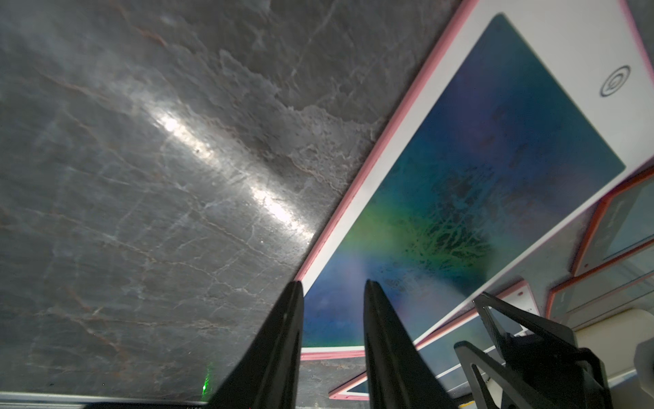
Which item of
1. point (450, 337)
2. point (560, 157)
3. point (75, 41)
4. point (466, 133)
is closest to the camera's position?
point (75, 41)

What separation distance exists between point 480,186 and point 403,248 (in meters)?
0.06

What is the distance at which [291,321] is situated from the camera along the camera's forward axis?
0.07m

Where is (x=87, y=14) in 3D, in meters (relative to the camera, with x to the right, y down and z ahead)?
(-0.069, -0.049, 0.065)

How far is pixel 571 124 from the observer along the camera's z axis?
122 mm

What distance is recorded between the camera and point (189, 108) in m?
0.08

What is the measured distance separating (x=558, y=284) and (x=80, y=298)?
15.12 inches

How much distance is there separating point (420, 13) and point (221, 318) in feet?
0.57

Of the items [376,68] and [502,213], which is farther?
[502,213]

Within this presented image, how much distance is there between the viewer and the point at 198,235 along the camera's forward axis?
107 millimetres

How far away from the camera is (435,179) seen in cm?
12.0

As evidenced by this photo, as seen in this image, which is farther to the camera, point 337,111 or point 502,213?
point 502,213

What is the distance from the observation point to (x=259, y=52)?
7.7 centimetres

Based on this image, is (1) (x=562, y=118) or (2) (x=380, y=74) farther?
(1) (x=562, y=118)

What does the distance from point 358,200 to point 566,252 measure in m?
0.22

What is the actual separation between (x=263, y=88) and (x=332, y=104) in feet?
0.09

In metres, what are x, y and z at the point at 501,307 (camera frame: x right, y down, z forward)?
(0.157, 0.091, 0.206)

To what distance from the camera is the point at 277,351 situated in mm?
60

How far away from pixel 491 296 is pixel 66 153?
0.29m

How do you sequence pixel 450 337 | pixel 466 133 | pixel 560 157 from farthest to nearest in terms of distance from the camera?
pixel 450 337 > pixel 560 157 > pixel 466 133

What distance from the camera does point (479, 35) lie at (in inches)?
3.45

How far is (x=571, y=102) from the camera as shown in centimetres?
11.4

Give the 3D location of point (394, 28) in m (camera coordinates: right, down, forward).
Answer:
(0.024, -0.057, 0.082)
